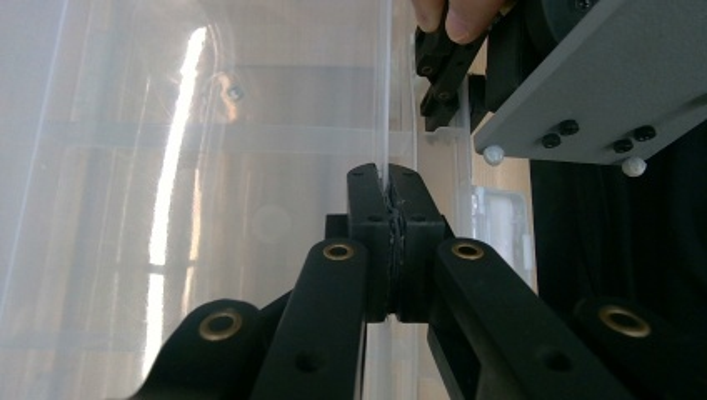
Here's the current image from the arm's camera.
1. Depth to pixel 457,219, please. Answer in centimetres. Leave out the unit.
18.5
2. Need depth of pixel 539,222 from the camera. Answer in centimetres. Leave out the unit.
30.2
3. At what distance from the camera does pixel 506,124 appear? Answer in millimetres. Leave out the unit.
99
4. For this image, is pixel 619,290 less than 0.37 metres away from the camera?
Yes
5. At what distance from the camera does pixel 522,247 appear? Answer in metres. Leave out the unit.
0.206
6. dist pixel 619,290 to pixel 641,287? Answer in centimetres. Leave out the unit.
1.4
